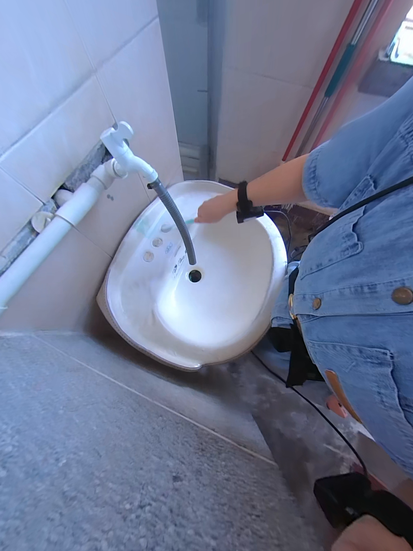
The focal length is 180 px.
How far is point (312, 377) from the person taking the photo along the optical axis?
1.043 ft

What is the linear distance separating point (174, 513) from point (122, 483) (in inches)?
1.89

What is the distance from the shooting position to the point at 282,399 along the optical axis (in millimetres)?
1093

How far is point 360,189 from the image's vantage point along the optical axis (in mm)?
211

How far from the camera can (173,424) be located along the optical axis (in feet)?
0.844

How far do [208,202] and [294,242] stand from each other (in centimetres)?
120.8

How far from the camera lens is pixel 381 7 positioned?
21.32 inches

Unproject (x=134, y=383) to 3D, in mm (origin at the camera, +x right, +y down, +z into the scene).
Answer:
(-134, 202, 327)

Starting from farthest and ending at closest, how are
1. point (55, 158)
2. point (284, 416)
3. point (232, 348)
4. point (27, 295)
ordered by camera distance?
1. point (284, 416)
2. point (232, 348)
3. point (27, 295)
4. point (55, 158)

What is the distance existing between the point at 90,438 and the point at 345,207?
0.402 meters

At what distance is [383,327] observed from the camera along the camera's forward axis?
166 mm

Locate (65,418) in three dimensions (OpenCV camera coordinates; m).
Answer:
(-0.148, 0.150, 0.184)

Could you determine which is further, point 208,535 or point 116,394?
point 116,394

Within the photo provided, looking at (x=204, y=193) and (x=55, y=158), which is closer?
(x=55, y=158)

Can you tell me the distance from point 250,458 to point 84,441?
0.755 feet

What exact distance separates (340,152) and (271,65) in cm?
86.9

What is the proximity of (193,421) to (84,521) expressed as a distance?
204 mm

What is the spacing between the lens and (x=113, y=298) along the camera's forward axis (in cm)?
43.5

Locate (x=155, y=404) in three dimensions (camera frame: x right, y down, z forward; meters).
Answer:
(-0.084, 0.212, 0.288)

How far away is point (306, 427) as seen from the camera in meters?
1.032

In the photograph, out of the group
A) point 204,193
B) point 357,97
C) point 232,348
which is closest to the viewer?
point 232,348

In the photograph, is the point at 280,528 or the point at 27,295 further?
the point at 27,295

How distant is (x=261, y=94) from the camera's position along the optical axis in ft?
2.696
